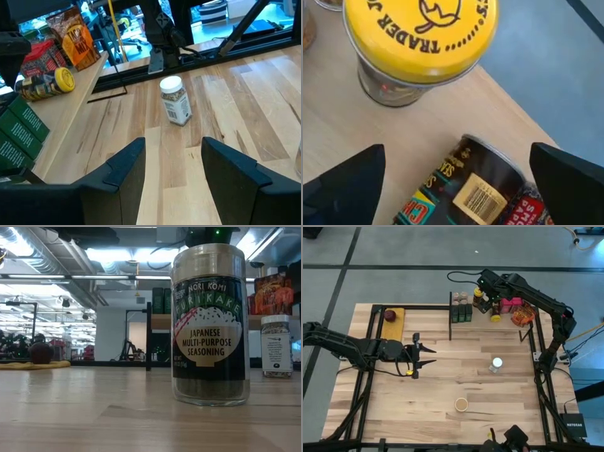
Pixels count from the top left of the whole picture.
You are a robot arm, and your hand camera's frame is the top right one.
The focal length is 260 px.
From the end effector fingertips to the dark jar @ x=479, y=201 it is 4.9 cm.
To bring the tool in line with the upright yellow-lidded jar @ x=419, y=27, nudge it left.
